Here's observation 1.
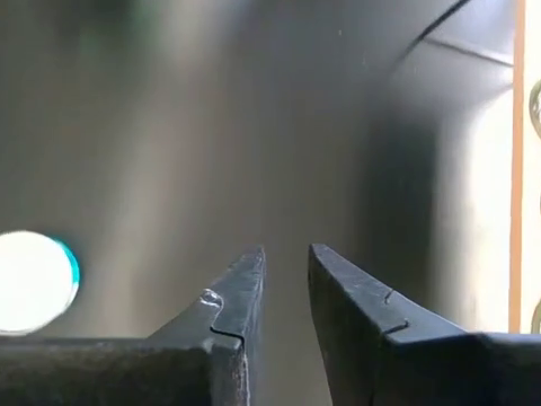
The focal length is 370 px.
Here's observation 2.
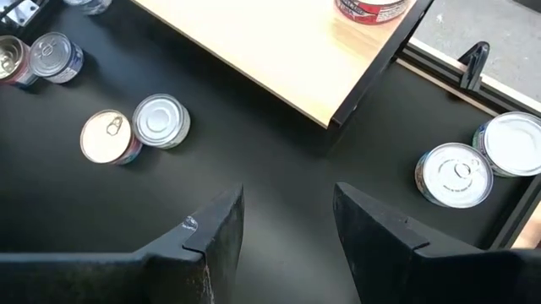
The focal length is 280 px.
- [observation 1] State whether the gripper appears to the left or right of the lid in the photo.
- right
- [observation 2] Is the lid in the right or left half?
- left
